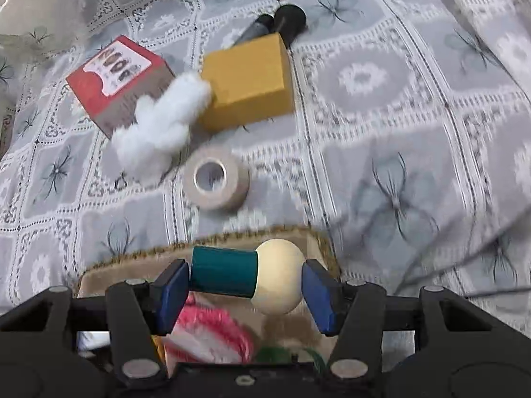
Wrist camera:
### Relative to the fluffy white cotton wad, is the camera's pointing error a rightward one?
yes

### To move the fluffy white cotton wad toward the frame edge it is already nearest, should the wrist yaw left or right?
right

